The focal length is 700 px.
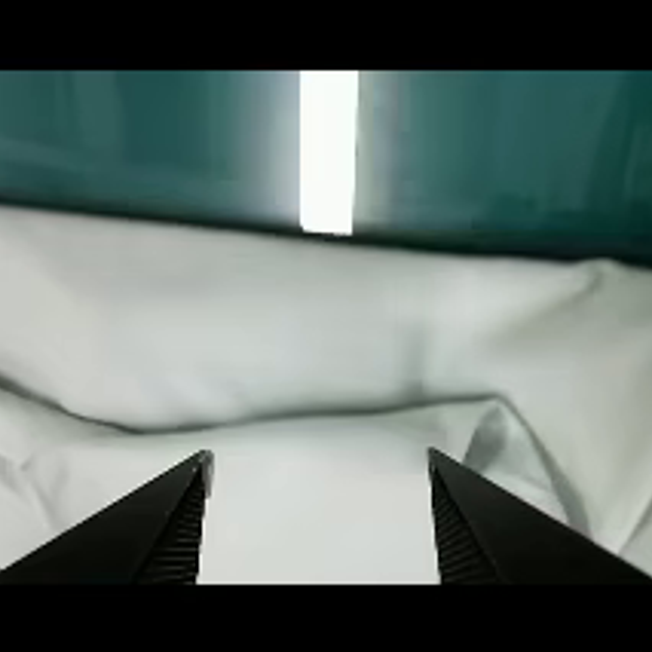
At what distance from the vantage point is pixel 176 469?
152 millimetres

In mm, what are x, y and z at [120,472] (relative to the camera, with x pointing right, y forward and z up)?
(-104, 347, -75)

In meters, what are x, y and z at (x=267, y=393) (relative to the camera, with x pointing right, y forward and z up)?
(-0.026, 0.307, -0.030)

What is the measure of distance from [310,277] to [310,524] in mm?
121

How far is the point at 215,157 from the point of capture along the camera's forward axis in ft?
0.919

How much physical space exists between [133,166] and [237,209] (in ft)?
0.165

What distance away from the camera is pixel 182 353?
315 mm

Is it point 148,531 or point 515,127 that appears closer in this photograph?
point 148,531

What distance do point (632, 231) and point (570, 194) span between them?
2.3 centimetres

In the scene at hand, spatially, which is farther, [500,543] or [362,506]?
[362,506]

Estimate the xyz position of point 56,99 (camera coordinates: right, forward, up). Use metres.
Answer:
(-0.113, 0.293, 0.095)

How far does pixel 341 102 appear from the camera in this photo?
10.14 inches

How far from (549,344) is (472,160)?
7.1 centimetres

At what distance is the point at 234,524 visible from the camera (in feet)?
1.122

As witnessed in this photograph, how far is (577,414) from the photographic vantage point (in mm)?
266

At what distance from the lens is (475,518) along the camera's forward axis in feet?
0.420

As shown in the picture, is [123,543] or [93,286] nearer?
[123,543]

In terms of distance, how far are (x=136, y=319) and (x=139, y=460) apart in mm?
74

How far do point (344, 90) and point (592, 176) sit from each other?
8.9cm

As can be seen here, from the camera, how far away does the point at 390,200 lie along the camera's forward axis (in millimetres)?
262

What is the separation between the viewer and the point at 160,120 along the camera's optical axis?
283 millimetres
